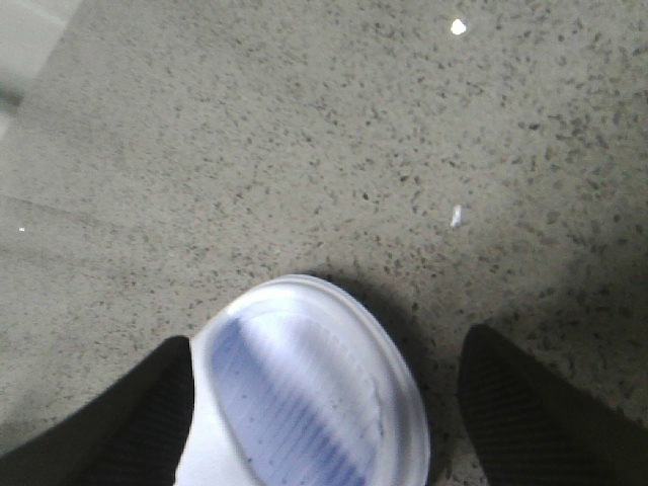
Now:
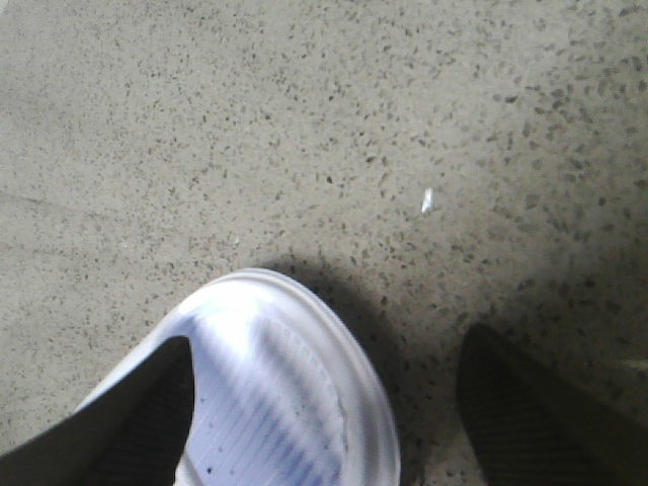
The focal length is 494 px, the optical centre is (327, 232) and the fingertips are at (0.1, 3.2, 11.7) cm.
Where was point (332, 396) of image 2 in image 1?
[368, 388]
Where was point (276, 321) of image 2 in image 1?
[316, 321]
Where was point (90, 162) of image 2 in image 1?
[140, 178]
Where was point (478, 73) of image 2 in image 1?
[504, 103]
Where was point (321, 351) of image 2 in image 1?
[358, 349]
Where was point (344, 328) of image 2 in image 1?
[381, 328]
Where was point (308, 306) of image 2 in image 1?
[346, 307]
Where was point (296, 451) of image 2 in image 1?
[332, 441]
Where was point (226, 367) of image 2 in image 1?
[267, 364]
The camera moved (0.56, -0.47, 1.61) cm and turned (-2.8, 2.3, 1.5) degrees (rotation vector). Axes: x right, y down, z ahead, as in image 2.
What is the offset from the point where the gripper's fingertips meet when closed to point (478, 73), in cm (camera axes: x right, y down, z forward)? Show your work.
Match in image 1: (504, 103)
Lens distortion: small
Corrected for the turn = (504, 103) rotated by (2.8, -2.3, -1.5) degrees = (481, 74)
Disparity in x = 481 − 478 = 3 px, too small to triangulate
Estimated depth ≈ 14.4 cm
Right of the camera = (x − centre x) × depth ÷ focal length = (478 − 327) × 14.4 ÷ 494 = 4.4 cm
Down from the camera = (y − centre y) × depth ÷ focal length = (73 − 232) × 14.4 ÷ 494 = -4.6 cm
Offset = (right, down, depth) − fingertips = (4.4, -4.6, 14.4) − (0.1, 3.2, 11.7) = (4.3, -7.8, 2.7) cm
Would closing now pinch that exact spot? no
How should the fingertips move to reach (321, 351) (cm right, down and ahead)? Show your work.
Match in image 1: (358, 349)
Lens distortion: small
Corrected for the turn = (358, 349) rotated by (2.8, -2.3, -1.5) degrees = (341, 323)
Disparity in y = 323 − 351 = -28 px
Pixels from centre = 323 − 232 = 91 px
Depth = (focal length × move down − pixels from centre × move ahead) ÷ disparity = (494 × (-0.47) − 91 × 1.61) ÷ (-28) = (-232.18 − 146.51) ÷ (-28) = -378.69 ÷ (-28) = 13.5 cm
Right of the camera = (x − centre x) × depth ÷ focal length = (321 − 327) × 13.5 ÷ 494 = -0.2 cm
Down from the camera = (y − centre y) × depth ÷ focal length = (351 − 232) × 13.5 ÷ 494 = 3.3 cm
Offset = (right, down, depth) − fingertips = (-0.2, 3.3, 13.5) − (0.1, 3.2, 11.7) = (-0.3, 0.1, 1.8) cm
Would closing now pinch that exact spot? no
